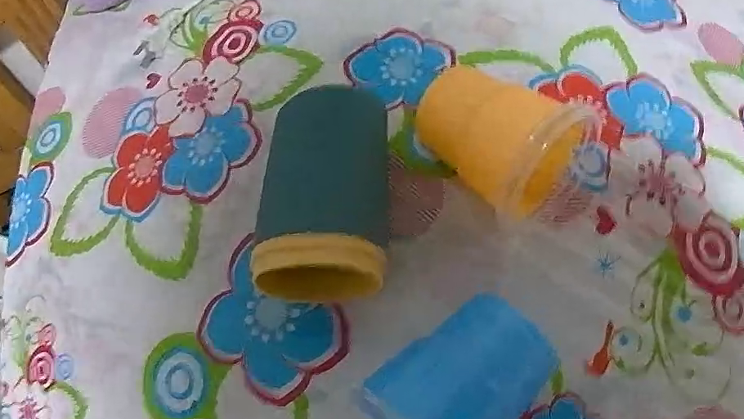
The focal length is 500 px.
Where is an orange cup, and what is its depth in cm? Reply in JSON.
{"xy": [509, 141], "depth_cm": 22.5}
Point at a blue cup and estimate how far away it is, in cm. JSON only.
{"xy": [454, 392], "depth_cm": 19.0}
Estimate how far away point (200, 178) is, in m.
0.29
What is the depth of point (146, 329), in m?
0.26
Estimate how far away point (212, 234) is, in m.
0.28
